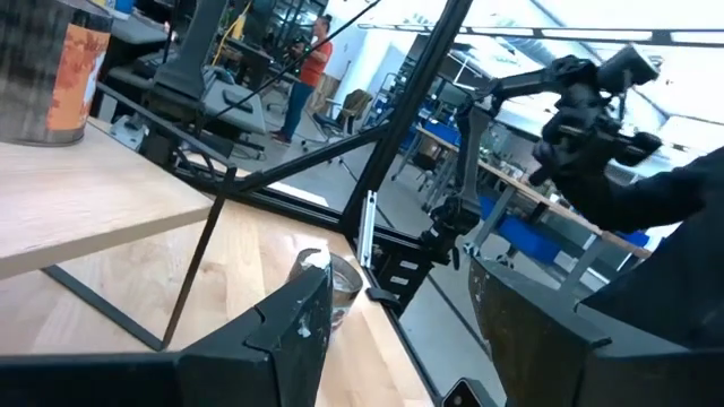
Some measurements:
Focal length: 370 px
hand lateral shift for the silvery cup at pixel [345, 295] (mm; count right as positive) = -30
the silvery cup at pixel [345, 295] distance along gripper axis (mm) = 221
the silvery cup at pixel [345, 295] vert. offset from the gripper axis, wrist cam (mm; use signs: + is up) = -155
